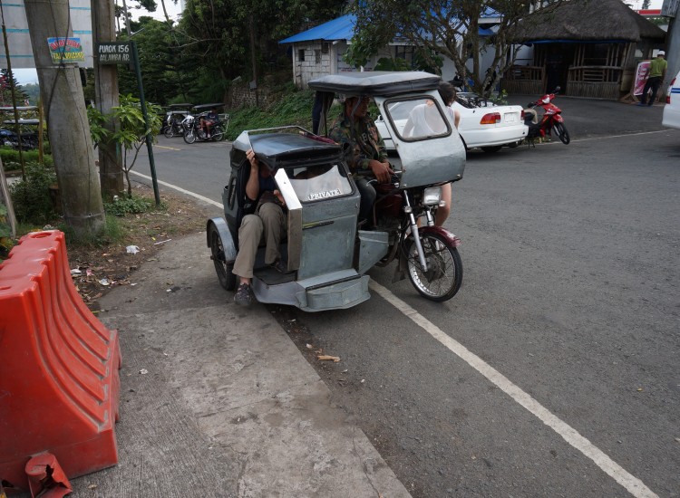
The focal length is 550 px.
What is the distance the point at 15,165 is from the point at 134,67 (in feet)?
18.8

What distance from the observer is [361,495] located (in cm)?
285

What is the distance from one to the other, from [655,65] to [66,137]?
1991 cm

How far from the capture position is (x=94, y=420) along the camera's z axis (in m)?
3.04

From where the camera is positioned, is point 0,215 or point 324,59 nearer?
point 0,215

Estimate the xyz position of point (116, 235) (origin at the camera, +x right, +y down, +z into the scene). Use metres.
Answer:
(-2.76, -0.16, 6.84)

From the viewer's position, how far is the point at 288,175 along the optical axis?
15.1ft

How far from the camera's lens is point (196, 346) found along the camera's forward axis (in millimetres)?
4445

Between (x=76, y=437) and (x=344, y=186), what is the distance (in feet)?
9.05

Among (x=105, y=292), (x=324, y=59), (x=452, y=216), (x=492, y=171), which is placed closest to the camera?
(x=105, y=292)

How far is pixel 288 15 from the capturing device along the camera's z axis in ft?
83.1

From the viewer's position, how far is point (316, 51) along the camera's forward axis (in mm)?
24438

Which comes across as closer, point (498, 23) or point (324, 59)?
point (498, 23)

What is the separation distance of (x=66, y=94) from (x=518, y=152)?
10203 millimetres

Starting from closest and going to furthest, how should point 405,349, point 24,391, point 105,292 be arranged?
point 24,391
point 405,349
point 105,292

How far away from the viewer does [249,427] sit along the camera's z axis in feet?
11.1

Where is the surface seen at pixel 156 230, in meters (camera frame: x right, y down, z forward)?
(-2.53, -0.26, 7.64)

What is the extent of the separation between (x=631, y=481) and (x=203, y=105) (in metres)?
26.2

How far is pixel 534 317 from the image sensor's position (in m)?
4.65

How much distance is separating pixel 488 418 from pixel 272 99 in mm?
24299

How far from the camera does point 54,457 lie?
2869 mm

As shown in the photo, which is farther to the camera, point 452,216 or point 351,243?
point 452,216

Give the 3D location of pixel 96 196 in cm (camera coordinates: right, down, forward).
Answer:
(-286, -61, 651)
